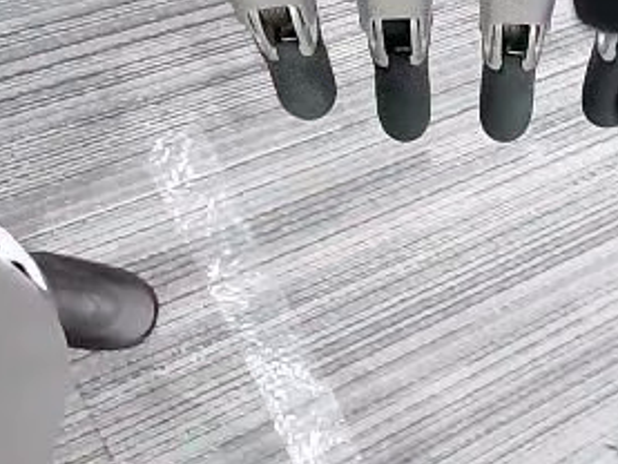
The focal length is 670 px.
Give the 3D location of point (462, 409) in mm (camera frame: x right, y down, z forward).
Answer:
(141, 166, 604)

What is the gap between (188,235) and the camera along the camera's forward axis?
23.74 inches

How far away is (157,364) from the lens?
58.6cm

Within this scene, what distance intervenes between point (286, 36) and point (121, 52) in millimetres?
484

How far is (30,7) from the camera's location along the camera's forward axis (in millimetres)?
615

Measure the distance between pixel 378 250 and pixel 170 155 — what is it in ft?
0.619

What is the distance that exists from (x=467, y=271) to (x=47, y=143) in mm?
360

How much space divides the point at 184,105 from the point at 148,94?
28mm

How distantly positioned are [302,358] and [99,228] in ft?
0.628

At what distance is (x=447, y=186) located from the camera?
0.625 metres

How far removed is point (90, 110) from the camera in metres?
0.610

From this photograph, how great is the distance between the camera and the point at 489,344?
2.011 feet

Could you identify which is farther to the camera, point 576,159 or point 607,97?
point 576,159

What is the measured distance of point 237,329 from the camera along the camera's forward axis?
1.956 feet

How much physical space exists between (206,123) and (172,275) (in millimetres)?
131

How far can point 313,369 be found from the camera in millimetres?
596

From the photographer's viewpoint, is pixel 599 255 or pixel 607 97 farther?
pixel 599 255

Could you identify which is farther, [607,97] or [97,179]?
[97,179]

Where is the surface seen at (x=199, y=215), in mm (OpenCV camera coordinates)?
(-87, -12, 606)

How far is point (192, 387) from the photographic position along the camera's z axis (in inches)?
23.12

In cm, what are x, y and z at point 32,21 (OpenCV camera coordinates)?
(-20.8, -16.2, 61.5)
